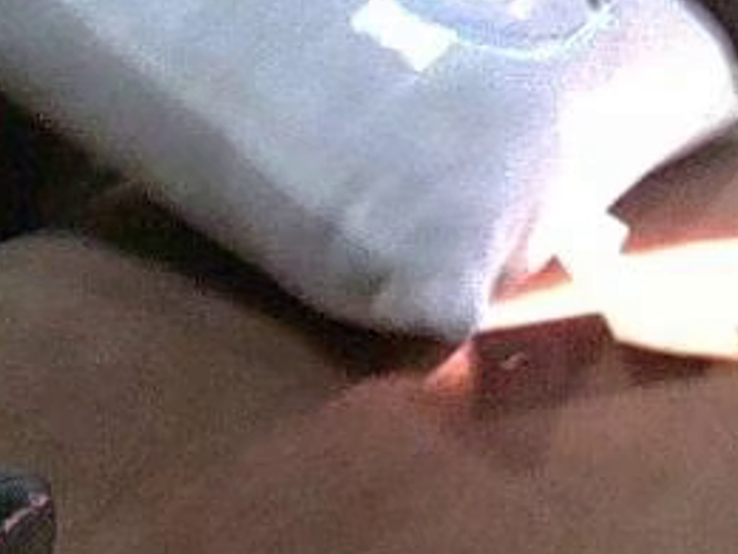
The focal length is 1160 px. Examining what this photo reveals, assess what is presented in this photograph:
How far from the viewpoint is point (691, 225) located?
1.534ft

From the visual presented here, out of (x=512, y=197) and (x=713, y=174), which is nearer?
(x=512, y=197)

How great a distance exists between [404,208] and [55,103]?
0.534 ft

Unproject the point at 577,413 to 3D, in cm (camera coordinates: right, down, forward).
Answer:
(6.8, 4.5, 38.0)

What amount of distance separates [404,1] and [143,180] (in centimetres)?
11.9

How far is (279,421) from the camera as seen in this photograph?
15.45 inches

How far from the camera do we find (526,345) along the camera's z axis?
1.317 ft

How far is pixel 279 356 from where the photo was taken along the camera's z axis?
41.8 cm

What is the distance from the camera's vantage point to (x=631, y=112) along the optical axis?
41.2 cm

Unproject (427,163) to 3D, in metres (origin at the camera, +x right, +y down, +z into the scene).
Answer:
(0.017, -0.032, 0.344)

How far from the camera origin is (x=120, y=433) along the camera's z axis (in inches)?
15.95

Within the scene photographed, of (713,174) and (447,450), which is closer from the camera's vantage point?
(447,450)

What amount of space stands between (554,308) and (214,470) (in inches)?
5.04

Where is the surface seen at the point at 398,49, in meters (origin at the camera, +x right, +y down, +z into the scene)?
(0.009, -0.067, 0.357)

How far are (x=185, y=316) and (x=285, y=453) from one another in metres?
0.092

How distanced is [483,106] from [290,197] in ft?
0.208

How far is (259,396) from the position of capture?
0.404 meters

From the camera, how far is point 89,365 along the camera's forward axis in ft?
1.445

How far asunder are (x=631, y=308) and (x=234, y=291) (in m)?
0.156

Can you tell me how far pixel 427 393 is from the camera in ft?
1.286
